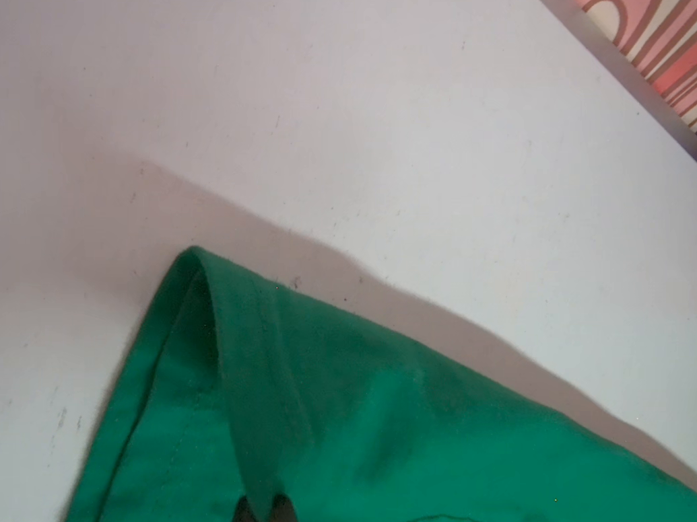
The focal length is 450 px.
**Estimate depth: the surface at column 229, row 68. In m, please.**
0.141 m.

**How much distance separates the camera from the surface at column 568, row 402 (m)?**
0.250 m.

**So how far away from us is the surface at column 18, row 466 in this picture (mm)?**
105 mm.

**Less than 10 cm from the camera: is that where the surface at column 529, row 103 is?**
No.

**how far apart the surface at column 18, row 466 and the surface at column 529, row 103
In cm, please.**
24.0 cm.

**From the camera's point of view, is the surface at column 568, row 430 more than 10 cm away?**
Yes.

